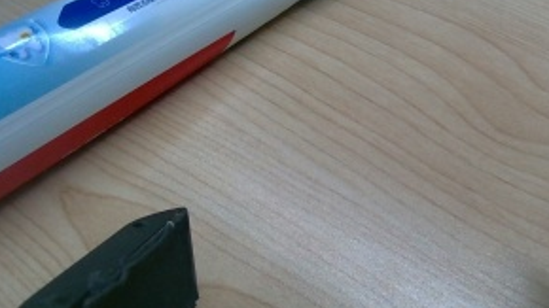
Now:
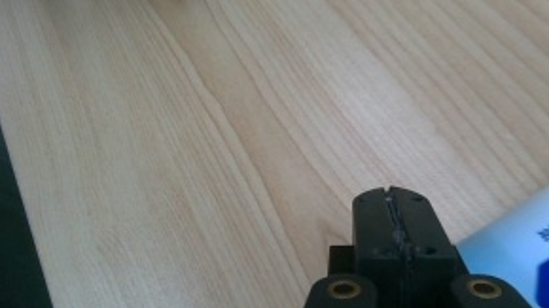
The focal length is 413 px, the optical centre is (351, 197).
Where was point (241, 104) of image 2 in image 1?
out of view
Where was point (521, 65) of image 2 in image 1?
out of view
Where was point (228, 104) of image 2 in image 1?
out of view
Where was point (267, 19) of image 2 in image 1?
out of view
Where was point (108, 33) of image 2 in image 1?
out of view
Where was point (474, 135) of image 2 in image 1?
out of view
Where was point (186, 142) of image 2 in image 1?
out of view
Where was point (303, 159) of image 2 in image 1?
out of view
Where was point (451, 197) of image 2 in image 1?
hidden
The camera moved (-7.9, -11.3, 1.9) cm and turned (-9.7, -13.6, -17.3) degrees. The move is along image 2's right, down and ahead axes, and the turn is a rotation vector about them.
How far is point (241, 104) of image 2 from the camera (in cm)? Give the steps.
Same point in image 1: out of view, so can't triangulate
Depth by eye ≈ 17.2 cm
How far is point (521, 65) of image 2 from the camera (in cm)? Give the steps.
Same point in image 1: out of view, so can't triangulate
Depth by eye ≈ 16.2 cm
